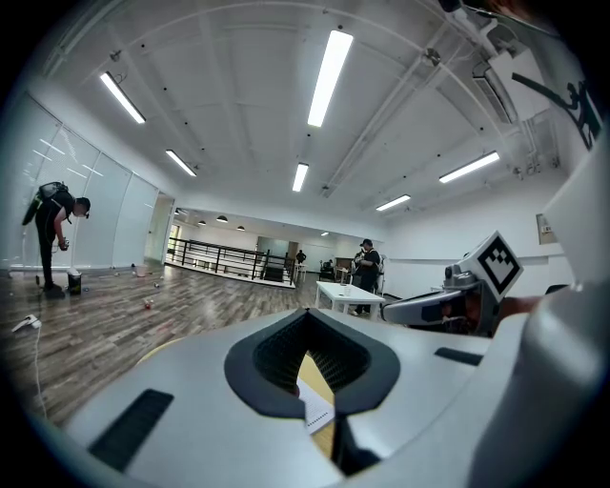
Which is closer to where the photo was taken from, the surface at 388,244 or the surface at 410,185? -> the surface at 410,185
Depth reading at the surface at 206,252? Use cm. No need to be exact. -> 463 centimeters
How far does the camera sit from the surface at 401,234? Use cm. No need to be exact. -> 476 centimeters
